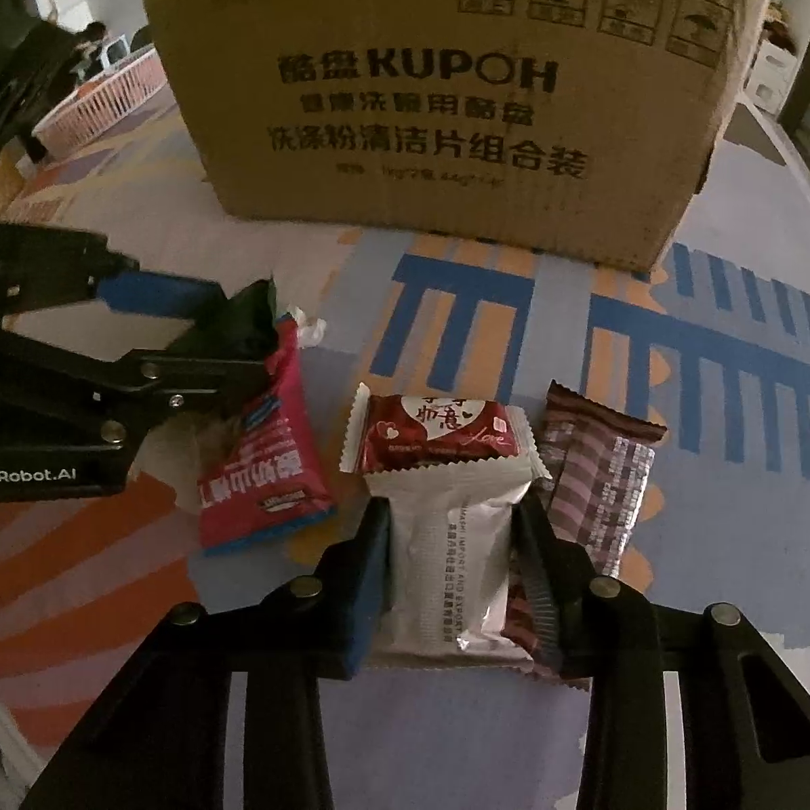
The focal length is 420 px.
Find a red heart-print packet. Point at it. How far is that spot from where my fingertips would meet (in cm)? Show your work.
Where the fingertips would meet: pixel (457, 510), depth ≈ 12.9 cm
Red heart-print packet: pixel (440, 434), depth ≈ 12.6 cm
Ahead = object depth - fingertip depth = 12.6 - 12.9 = -0.3 cm
Right of the fingertips ≈ -0.5 cm
Down from the fingertips ≈ -2.5 cm
Straight-line distance = sqrt(ahead^2 + right^2 + down^2) = sqrt((-0.3)^2 + (-0.5)^2 + (-2.5)^2) = 2.6 cm
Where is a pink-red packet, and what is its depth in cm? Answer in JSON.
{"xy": [264, 463], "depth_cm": 12.5}
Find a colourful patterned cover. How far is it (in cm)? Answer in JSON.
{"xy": [719, 350], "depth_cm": 16.2}
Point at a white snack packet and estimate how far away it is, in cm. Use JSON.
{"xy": [455, 552], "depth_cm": 10.3}
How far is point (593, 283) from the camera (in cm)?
17.7
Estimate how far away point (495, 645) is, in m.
0.094
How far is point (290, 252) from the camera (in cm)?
18.9
